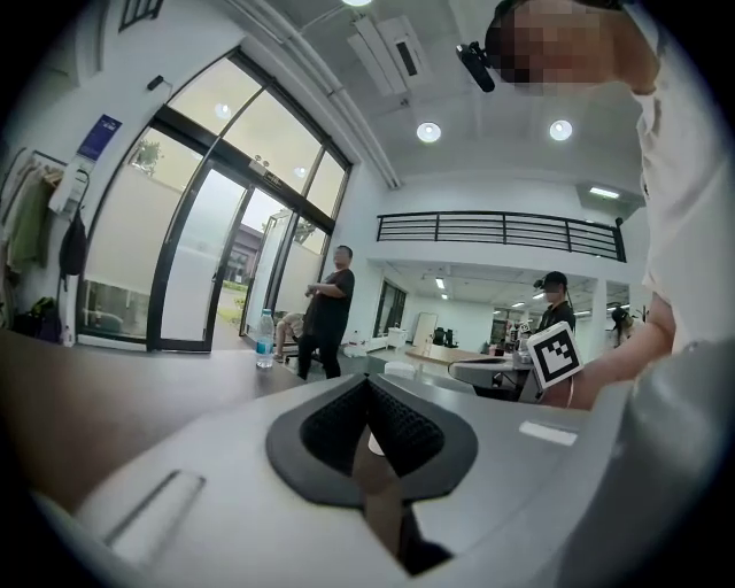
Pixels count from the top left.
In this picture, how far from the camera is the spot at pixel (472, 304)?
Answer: 6131 millimetres
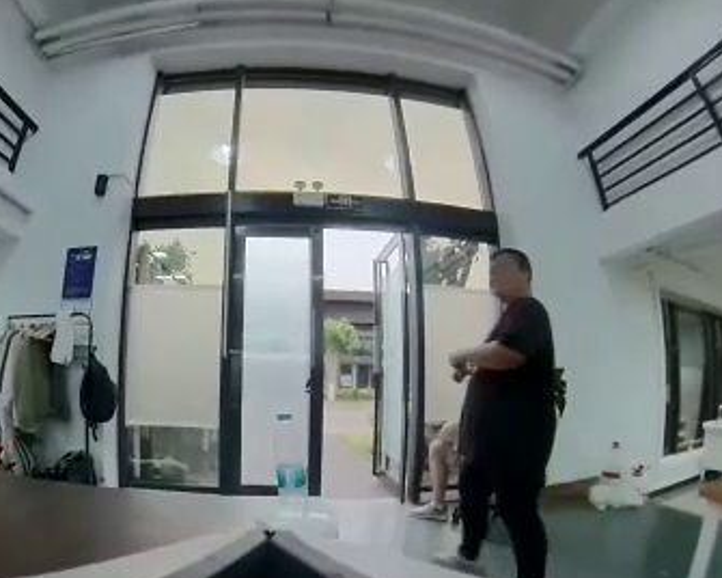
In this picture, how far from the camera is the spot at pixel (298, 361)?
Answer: 2580 millimetres
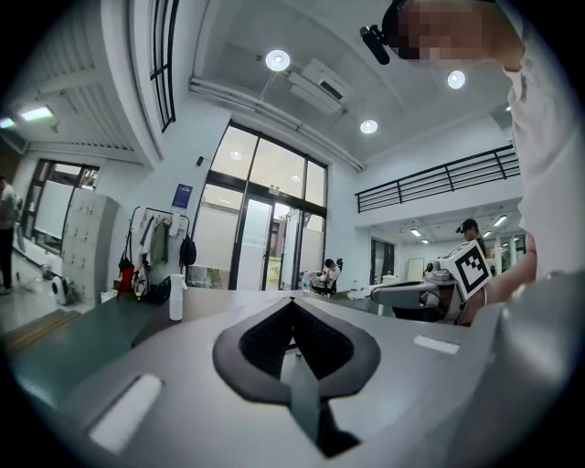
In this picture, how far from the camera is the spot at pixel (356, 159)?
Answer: 4408 millimetres
